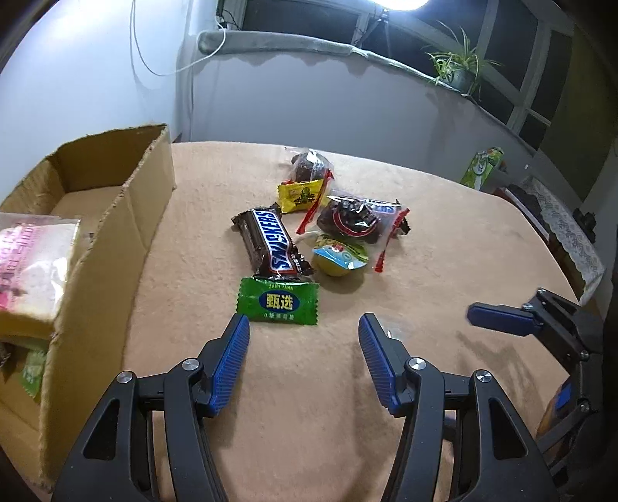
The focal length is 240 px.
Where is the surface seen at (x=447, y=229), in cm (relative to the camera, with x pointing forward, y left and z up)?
(24.6, -17.1, 3.3)

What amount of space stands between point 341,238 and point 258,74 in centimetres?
61.0

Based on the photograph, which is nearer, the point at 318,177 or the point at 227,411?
the point at 227,411

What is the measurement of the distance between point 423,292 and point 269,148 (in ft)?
0.80

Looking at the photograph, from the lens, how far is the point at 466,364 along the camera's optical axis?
5.24 inches

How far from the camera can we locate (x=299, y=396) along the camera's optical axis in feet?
0.35

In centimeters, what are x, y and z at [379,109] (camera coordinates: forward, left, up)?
(60.9, -23.5, 46.4)

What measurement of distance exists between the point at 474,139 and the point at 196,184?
101.0cm

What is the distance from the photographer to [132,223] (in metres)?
0.11

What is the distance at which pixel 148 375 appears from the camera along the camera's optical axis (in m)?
0.10

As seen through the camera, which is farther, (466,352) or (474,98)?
(474,98)

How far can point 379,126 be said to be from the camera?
65.5cm

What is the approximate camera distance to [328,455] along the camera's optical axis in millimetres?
88

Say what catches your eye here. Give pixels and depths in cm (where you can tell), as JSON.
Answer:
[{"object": "yellow packet", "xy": [301, 195], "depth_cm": 20.2}, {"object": "wrapped bread packet", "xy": [30, 266]}, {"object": "potted plant", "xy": [459, 71]}, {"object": "green carton", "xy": [482, 167], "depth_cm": 71.8}, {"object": "green candy packet", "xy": [278, 301], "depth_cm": 13.2}, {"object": "yellow jelly cup", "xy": [338, 256], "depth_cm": 15.2}]

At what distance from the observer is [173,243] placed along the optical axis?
0.16m

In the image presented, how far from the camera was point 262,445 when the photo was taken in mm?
87

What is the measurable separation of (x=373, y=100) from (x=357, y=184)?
53.2 centimetres

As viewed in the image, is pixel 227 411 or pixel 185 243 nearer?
pixel 227 411
